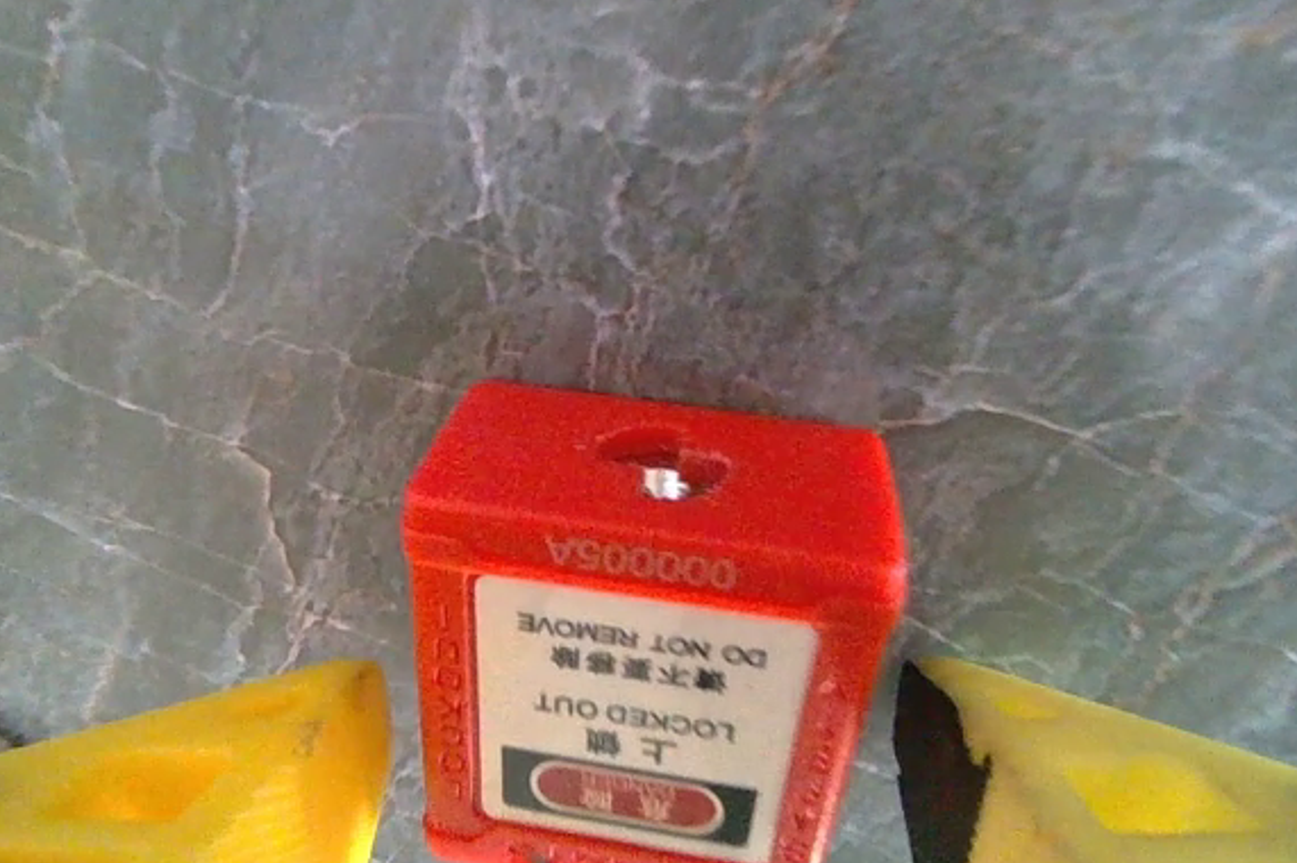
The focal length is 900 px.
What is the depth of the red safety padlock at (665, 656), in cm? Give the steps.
Actual size ≈ 3.6 cm
Endpoints: (417, 623), (872, 684)
Size in pixels = √((872 − 417)² + (684 − 623)²) = 459 px
Depth = focal length × actual size ÷ size in pixels = 900 × 3.6 ÷ 459 = 7.1 cm
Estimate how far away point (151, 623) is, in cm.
10.9
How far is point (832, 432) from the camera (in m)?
0.079
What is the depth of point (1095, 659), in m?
0.089
